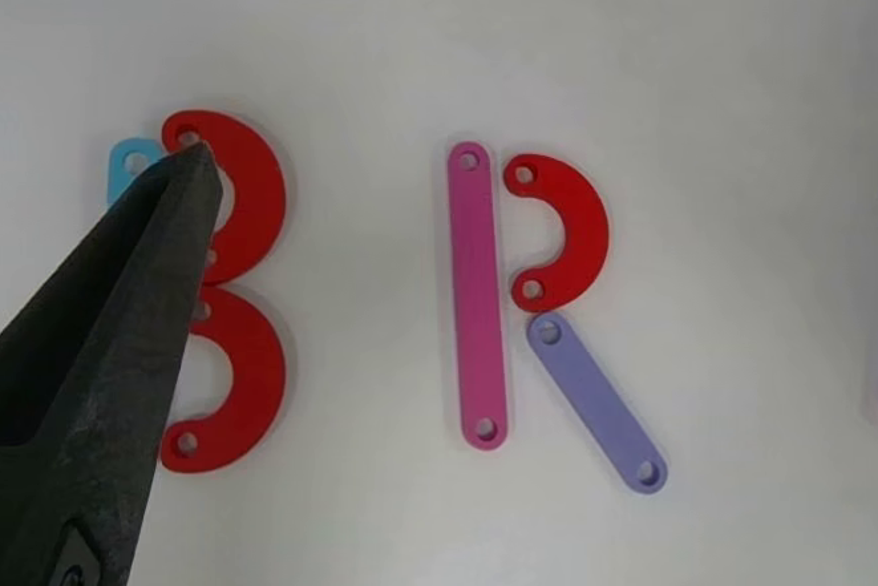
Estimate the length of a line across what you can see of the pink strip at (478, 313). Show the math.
Real span ~ 13.0 cm
Edge pixels: (470, 142), (485, 450)
Span in pixels = sqrt((485 - 470)**2 + (450 - 142)**2) = 308 px
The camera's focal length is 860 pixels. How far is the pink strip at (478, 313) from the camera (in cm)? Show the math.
Distance from the camera = focal length * real span / span in pixels = 860 * 13.0 / 308 = 36.3 cm
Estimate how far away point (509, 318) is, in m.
0.366
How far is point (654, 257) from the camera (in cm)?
38.3
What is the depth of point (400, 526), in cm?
33.9
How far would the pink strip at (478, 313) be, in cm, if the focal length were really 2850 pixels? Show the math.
Distance from the camera = focal length * real span / span in pixels = 2850 * 13.0 / 308 = 120.3 cm
